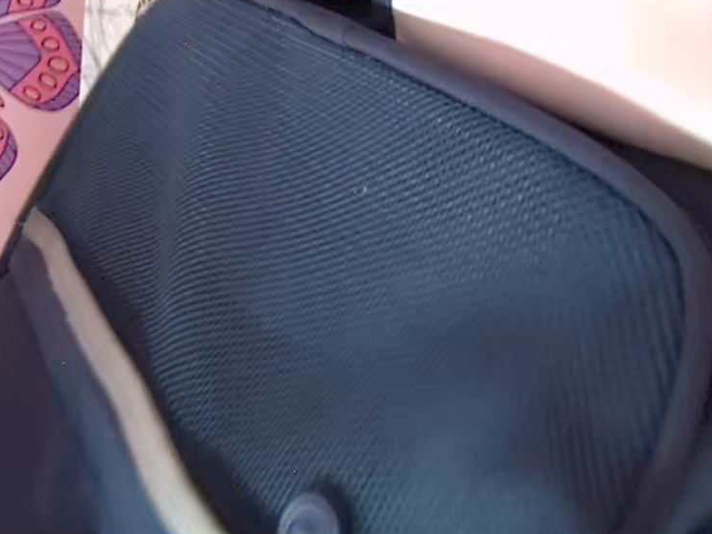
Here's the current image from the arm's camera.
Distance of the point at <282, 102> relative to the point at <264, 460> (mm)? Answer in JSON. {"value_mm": 80}
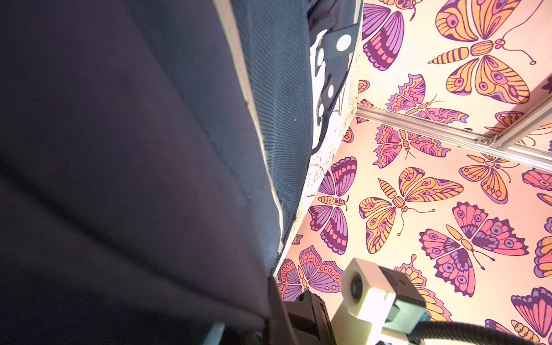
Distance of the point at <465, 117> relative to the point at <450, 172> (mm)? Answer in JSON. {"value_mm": 157}
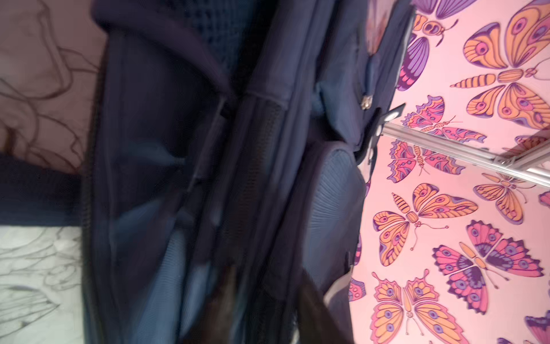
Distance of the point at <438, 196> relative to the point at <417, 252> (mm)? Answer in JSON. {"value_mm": 187}
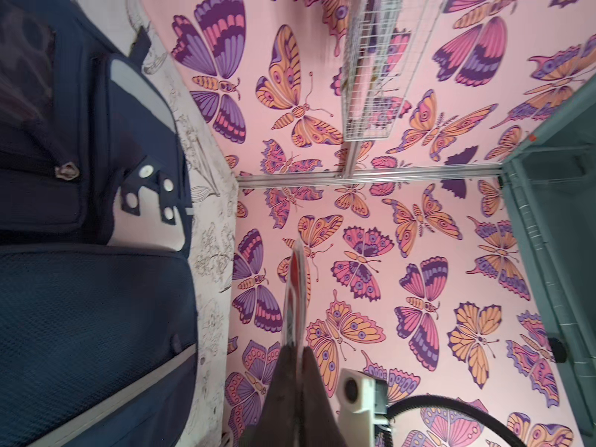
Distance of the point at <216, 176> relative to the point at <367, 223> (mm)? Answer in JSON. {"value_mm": 502}
